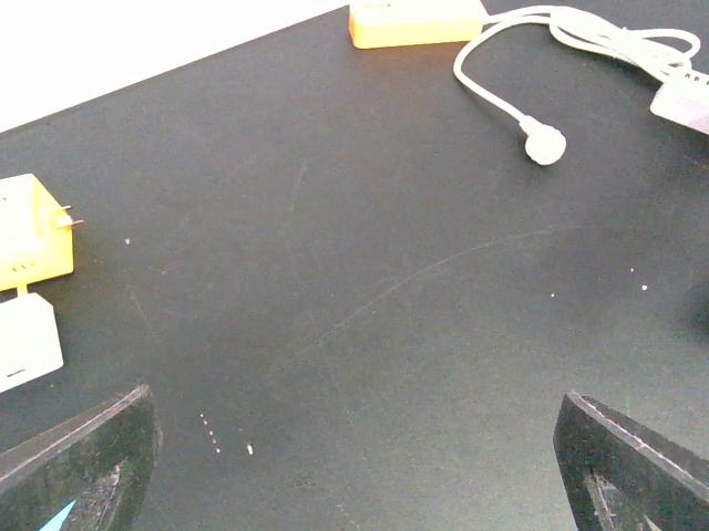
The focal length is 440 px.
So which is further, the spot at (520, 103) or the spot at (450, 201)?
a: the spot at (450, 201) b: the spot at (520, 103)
b

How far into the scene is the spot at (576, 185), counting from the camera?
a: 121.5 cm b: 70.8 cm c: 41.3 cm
c

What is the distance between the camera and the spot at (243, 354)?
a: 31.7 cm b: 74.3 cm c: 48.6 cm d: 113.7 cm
a

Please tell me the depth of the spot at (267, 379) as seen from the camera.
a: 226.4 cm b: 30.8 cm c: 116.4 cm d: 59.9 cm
b

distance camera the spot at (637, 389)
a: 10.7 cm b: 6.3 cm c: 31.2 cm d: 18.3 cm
c

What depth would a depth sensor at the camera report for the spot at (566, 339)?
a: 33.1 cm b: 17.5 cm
a

